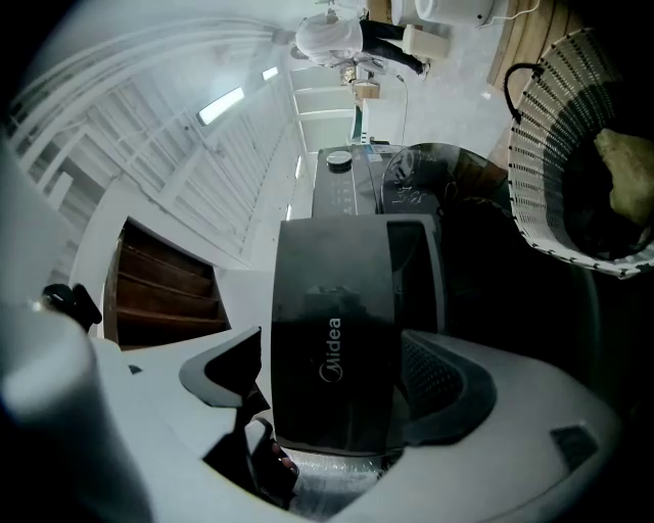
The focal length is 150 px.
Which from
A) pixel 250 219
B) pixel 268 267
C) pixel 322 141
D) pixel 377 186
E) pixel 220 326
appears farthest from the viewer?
pixel 322 141

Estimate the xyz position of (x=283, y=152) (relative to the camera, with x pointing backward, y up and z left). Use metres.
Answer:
(-4.177, 3.298, 1.384)

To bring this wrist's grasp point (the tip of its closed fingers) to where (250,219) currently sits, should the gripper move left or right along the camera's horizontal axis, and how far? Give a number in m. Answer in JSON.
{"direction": "left", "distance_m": 1.563}

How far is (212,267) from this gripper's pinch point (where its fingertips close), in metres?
2.287

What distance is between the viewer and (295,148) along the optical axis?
494.3cm

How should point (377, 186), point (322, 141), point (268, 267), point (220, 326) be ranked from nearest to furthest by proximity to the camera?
1. point (377, 186)
2. point (220, 326)
3. point (268, 267)
4. point (322, 141)

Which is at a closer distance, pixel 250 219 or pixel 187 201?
pixel 187 201

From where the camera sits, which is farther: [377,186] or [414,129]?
[414,129]

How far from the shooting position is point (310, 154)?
18.494ft

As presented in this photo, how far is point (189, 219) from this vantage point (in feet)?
4.887

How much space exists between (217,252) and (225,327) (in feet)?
3.041

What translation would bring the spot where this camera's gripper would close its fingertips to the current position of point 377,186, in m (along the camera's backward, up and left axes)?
(-0.197, 0.207, -0.111)

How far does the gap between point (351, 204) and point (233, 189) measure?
2.829 meters

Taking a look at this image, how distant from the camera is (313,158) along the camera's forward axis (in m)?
5.656

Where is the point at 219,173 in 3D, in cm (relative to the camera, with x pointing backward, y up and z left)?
(-191.1, 131.3, 166.6)

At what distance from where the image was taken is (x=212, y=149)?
4.653 feet

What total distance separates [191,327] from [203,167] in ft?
6.535

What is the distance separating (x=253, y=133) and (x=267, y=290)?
10.859ft

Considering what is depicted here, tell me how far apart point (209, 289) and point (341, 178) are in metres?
2.036

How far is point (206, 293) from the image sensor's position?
156.3 cm

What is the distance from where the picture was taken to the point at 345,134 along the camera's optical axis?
15.418 feet

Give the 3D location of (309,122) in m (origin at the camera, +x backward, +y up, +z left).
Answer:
(-4.546, 4.976, 0.694)

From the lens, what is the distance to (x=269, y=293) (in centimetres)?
171.8

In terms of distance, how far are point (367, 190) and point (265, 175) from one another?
3.902 meters

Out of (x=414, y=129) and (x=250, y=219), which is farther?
(x=250, y=219)

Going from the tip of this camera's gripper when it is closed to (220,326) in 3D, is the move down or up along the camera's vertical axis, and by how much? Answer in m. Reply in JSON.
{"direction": "down", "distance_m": 0.687}

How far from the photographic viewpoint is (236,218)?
2472mm
